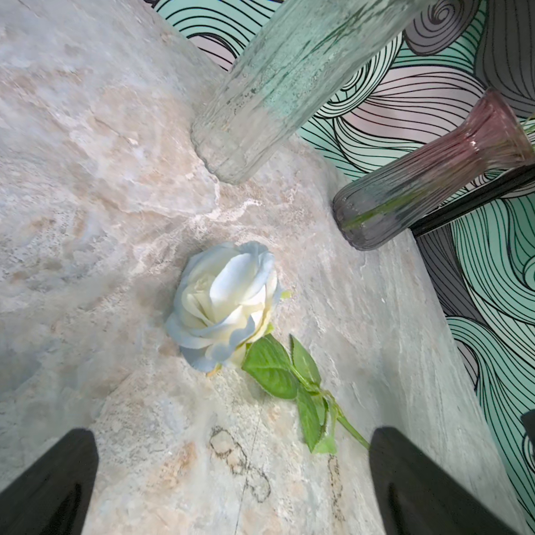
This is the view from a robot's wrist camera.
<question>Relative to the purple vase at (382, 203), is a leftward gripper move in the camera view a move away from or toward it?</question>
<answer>Away from.</answer>
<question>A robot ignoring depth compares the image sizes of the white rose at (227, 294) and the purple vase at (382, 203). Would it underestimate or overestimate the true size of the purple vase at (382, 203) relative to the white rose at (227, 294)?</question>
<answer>Underestimate.</answer>
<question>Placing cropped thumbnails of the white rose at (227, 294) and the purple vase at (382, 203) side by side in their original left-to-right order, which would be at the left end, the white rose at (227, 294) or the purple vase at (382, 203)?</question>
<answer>The white rose.</answer>
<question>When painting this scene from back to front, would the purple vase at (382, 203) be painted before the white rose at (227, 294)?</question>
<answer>Yes.</answer>
